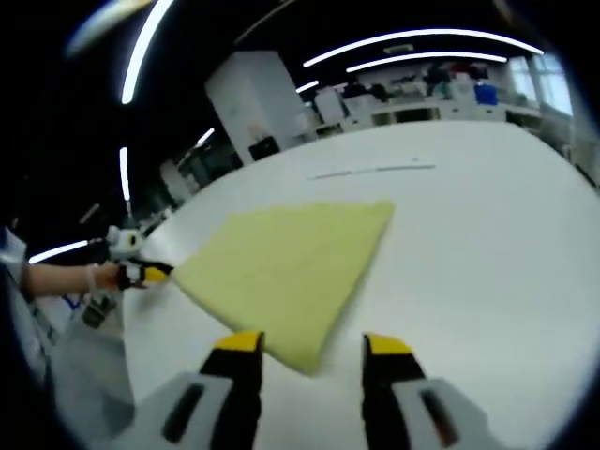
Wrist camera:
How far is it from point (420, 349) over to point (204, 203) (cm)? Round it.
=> Estimated: 104 centimetres.
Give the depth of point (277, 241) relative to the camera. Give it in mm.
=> 281 millimetres, roughly.
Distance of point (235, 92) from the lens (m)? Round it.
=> Its depth is about 2.20 metres.
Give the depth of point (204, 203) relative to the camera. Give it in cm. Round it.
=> Roughly 90 centimetres.
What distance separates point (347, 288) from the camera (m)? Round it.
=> Estimated at 0.17 metres.
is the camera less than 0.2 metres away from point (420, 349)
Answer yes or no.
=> Yes.
